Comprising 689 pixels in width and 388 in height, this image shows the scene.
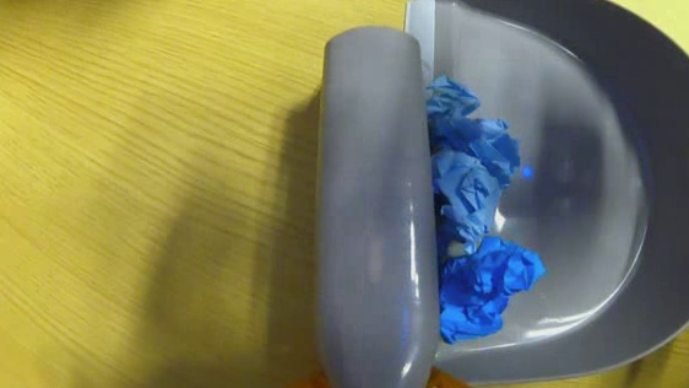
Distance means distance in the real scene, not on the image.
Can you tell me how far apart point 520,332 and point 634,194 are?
0.365 ft

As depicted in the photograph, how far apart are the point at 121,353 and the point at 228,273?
3.10 inches

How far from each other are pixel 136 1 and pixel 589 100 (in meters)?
0.284

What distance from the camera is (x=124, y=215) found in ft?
0.563

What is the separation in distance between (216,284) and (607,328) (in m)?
0.195

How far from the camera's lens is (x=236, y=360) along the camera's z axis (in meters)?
0.161

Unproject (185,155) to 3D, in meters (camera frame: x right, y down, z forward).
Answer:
(-0.077, -0.021, 0.178)

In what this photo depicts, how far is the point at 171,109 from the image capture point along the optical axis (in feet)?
0.596

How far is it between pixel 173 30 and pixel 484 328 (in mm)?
231

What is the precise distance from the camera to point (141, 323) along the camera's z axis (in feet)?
0.533

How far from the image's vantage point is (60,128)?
0.586 feet

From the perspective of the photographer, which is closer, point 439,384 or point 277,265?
point 439,384

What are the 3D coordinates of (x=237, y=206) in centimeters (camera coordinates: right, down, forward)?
(-4.9, 0.7, 17.4)

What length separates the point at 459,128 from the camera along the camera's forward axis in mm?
146

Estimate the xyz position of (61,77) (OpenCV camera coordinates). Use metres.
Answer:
(-0.175, -0.079, 0.184)

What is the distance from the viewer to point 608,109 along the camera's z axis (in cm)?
18.7

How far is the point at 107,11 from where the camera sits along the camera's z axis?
7.62 inches

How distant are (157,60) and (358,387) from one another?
0.200m

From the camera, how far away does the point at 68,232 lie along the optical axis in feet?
0.554

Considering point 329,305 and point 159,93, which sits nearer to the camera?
point 329,305

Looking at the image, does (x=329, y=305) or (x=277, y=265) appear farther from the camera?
(x=277, y=265)
